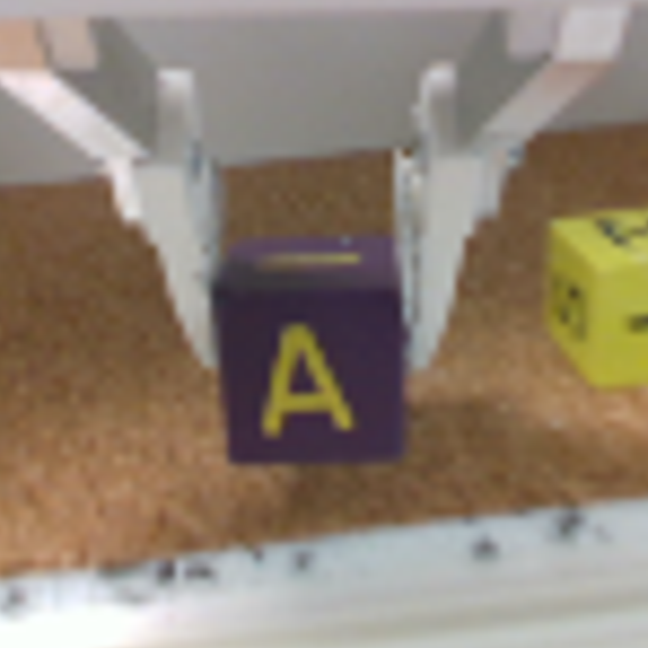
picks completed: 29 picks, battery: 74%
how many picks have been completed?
29 picks have been completed.
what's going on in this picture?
a pale robot gripper has its two fingers around a purple block with a yellow letter on it, above a brown speckled surface with a yellow block off to the right.
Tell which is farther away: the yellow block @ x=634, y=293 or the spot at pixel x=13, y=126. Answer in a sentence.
It would be the spot at pixel x=13, y=126.
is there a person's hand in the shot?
no, there's no hand in view, just the gripper.
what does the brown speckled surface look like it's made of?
cork, or something like it
